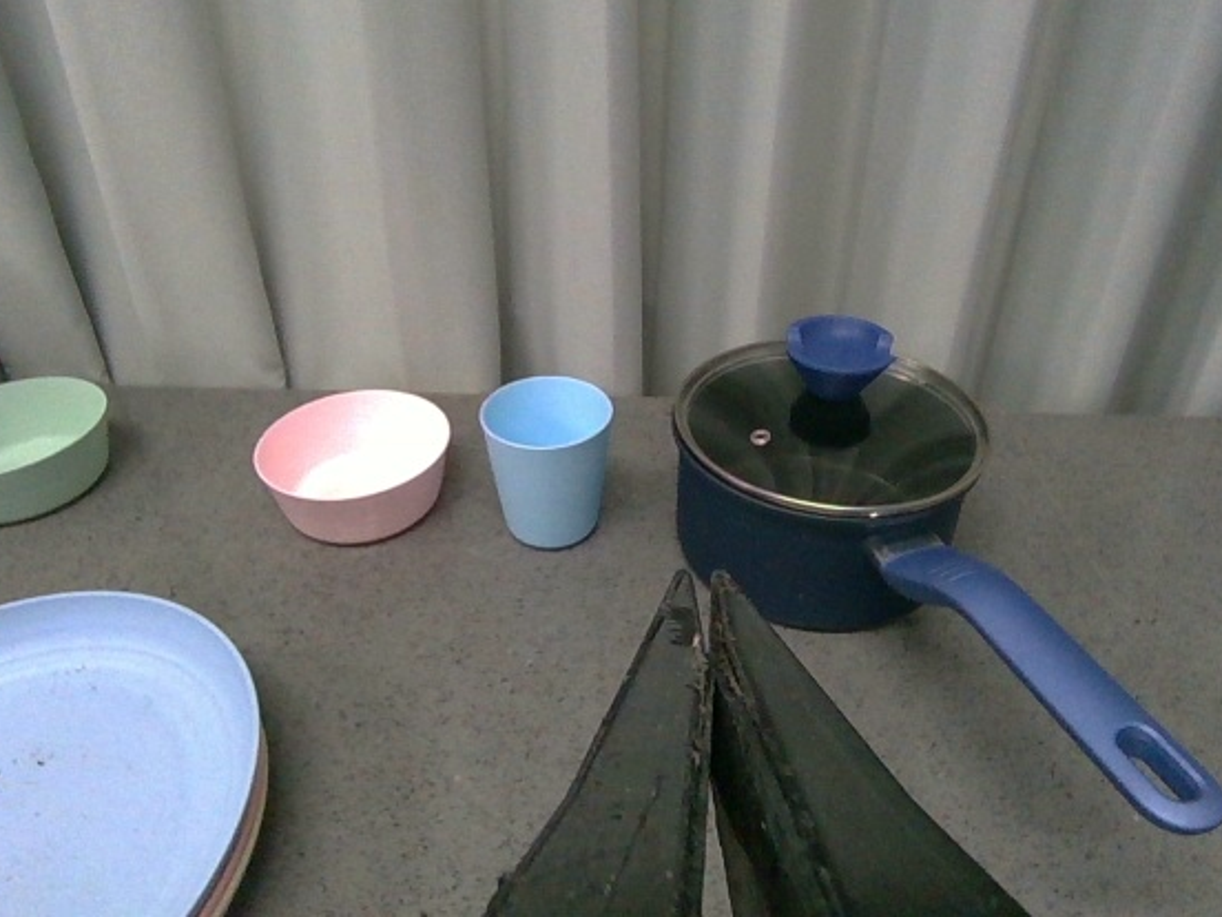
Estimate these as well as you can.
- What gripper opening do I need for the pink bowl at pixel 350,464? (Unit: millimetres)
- 117 mm
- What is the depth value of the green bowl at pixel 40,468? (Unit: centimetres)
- 54.7 cm
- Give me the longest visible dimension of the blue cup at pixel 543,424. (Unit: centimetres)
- 10.5 cm
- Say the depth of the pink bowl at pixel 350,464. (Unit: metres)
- 0.600 m
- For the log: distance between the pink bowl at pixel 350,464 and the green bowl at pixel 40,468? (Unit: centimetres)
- 18.8 cm
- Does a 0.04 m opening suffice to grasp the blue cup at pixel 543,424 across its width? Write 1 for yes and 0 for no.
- 0
